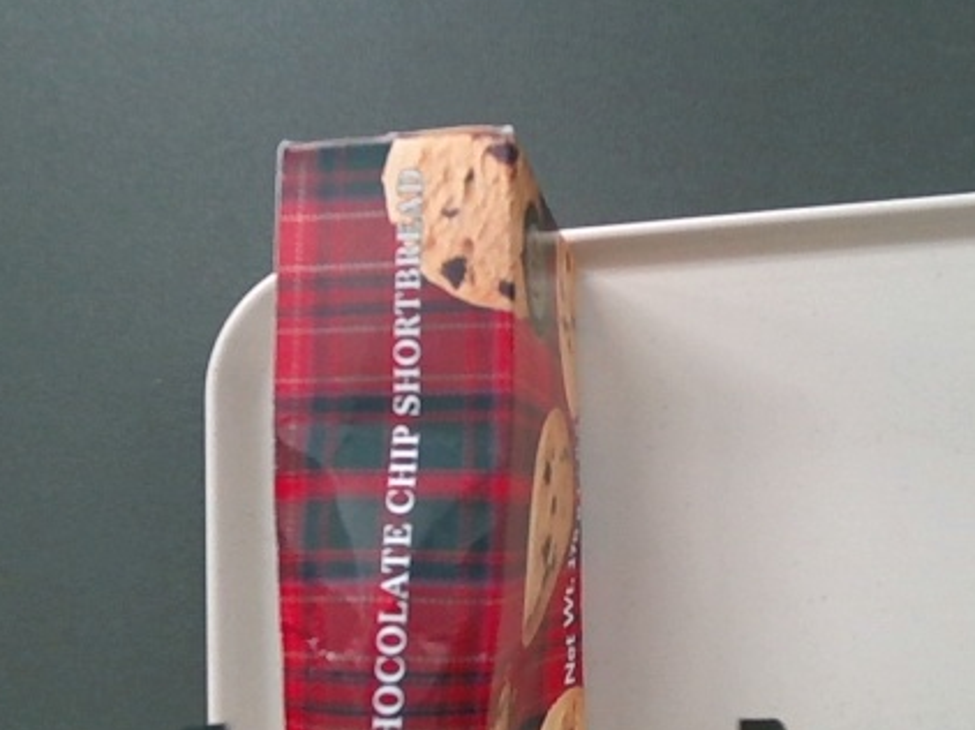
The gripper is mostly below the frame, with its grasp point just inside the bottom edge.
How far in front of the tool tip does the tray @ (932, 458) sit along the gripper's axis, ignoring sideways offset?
0.049 meters
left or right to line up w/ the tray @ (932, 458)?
right
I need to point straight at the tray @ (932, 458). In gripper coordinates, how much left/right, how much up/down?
0.102 meters right, 0.041 meters up
